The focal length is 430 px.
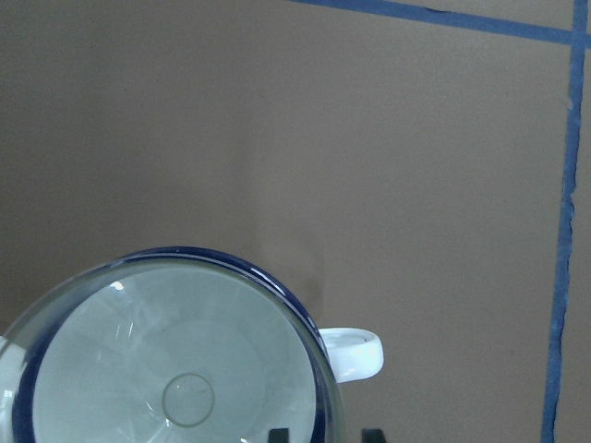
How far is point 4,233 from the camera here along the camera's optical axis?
246mm

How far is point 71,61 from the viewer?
25.5 cm

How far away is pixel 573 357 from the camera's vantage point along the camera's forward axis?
0.264 metres

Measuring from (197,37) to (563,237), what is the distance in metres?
0.259

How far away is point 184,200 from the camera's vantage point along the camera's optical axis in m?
0.254

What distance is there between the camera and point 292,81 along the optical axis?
0.263 meters

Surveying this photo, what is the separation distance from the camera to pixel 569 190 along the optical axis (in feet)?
0.890

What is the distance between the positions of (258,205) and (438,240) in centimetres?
11.2

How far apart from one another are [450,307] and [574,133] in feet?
0.455

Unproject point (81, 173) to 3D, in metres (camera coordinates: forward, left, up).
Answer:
(0.251, 0.125, 0.030)

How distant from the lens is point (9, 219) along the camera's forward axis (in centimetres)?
24.7

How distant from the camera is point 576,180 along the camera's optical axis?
0.272m

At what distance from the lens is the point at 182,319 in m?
0.212

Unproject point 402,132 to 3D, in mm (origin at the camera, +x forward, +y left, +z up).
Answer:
(266, -66, 57)

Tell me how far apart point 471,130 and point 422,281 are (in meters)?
0.099

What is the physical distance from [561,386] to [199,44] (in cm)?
30.5

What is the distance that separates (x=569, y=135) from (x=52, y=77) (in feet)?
1.053

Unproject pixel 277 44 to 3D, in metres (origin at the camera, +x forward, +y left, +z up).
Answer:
(0.264, 0.011, 0.110)

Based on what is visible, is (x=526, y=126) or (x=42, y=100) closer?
(x=42, y=100)
